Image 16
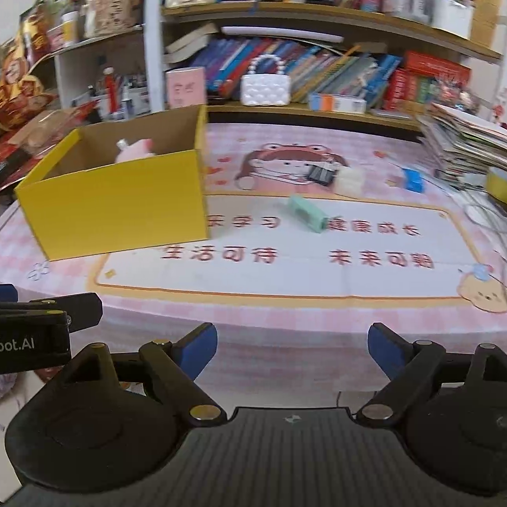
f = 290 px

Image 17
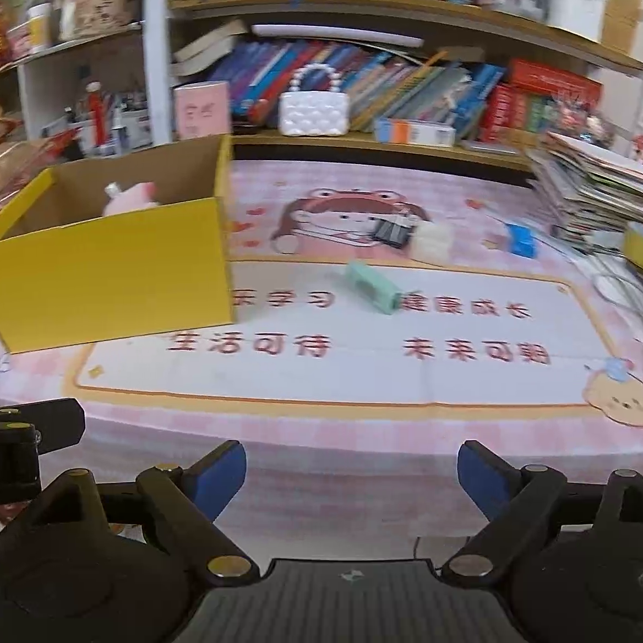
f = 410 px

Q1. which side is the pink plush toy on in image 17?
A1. Left.

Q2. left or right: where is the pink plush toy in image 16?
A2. Left.

